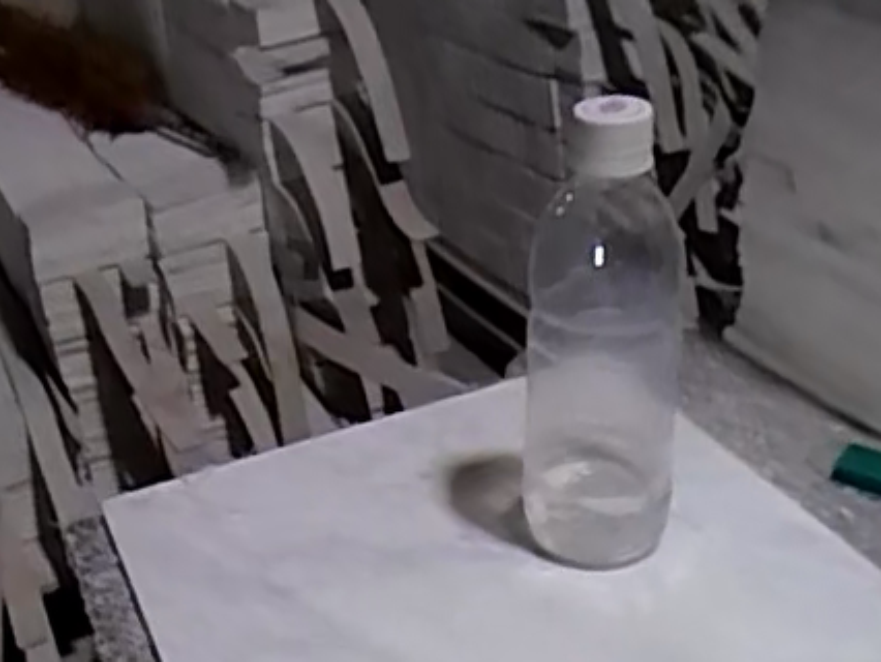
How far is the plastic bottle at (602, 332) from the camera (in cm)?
51.3
